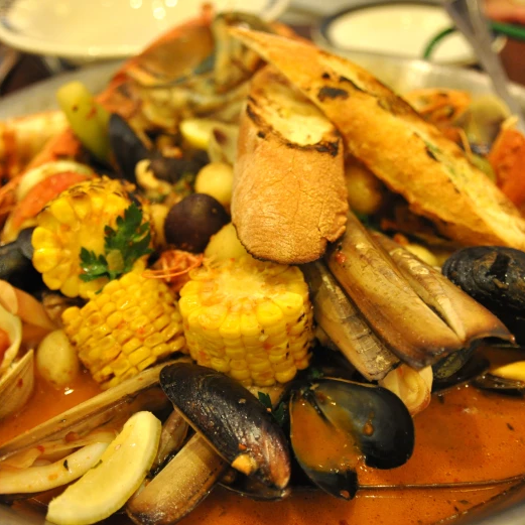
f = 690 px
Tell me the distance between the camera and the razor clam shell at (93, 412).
About 29.0 cm
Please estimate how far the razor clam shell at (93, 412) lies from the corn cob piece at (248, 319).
About 7.9 cm
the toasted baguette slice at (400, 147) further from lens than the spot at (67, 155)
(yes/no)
No
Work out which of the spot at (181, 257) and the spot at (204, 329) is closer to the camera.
The spot at (204, 329)
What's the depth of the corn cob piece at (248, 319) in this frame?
About 27.1 cm
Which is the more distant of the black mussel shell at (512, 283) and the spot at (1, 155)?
The spot at (1, 155)
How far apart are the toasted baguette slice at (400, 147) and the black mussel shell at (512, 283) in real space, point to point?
About 8.4 cm
